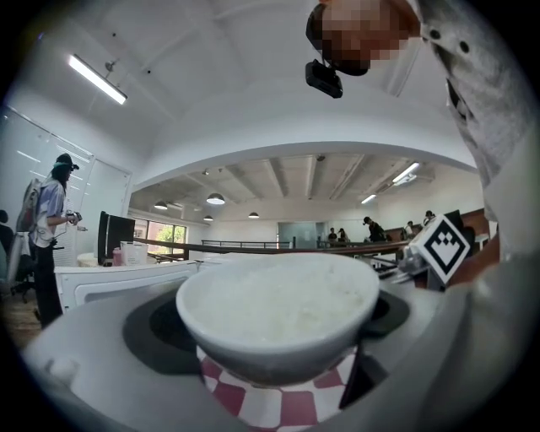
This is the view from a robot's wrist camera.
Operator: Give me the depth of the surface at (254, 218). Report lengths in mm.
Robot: 5932 millimeters
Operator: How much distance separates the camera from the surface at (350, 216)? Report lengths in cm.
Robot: 537 centimeters
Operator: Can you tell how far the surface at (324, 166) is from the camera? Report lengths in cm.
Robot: 396 centimeters
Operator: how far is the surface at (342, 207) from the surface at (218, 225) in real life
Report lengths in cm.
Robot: 599 centimeters
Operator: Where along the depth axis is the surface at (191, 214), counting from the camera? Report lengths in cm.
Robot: 511 centimeters
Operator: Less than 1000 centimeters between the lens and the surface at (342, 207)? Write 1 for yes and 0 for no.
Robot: 1
